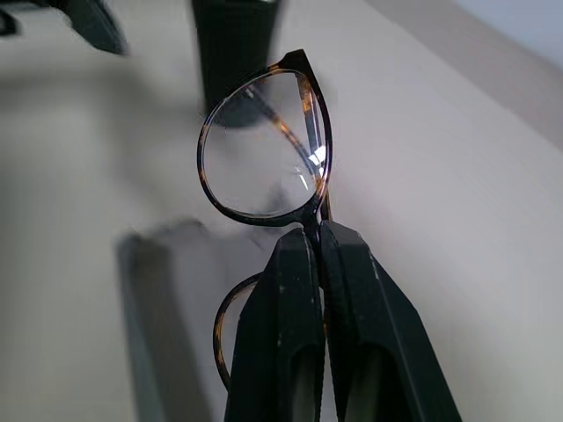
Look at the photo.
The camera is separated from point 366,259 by 0.073 meters.
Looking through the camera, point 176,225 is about 0.247 meters away.
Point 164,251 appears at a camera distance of 0.234 meters.
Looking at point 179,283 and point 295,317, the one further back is point 179,283.
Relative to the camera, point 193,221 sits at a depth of 0.249 meters.
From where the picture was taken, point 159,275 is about 0.223 meters away.
